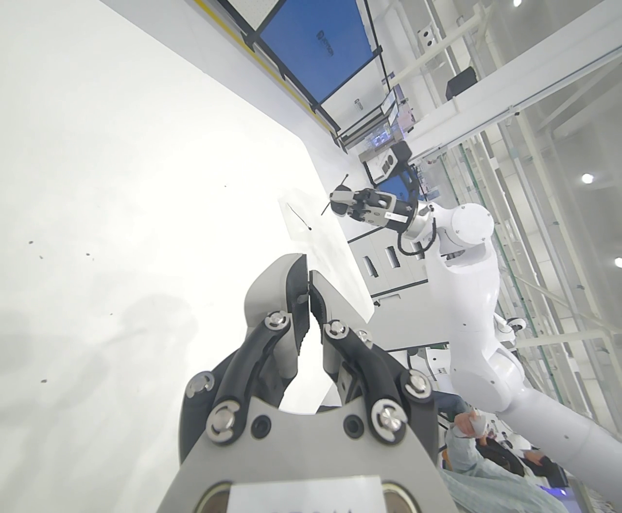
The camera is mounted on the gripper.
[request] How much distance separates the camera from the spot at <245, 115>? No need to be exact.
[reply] about 45 centimeters
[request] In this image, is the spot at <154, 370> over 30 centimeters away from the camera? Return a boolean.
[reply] false
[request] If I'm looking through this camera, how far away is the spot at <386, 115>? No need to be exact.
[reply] about 289 centimeters
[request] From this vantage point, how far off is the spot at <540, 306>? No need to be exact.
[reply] about 356 centimeters
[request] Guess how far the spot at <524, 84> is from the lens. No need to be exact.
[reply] about 215 centimeters
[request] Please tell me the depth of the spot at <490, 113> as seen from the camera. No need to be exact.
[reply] about 247 centimeters
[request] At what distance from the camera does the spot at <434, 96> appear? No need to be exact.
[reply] about 319 centimeters
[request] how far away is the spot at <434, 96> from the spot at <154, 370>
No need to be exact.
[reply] about 447 centimeters
